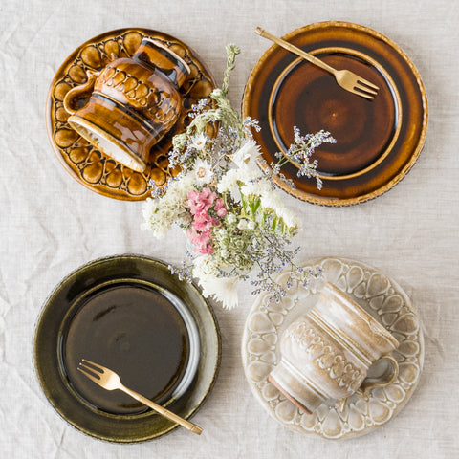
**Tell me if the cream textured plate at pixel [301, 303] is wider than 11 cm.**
yes

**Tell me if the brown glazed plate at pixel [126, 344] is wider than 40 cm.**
no

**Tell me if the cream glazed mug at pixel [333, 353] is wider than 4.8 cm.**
yes

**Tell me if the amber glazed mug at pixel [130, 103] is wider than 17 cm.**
no

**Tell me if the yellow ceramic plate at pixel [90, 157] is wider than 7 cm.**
yes

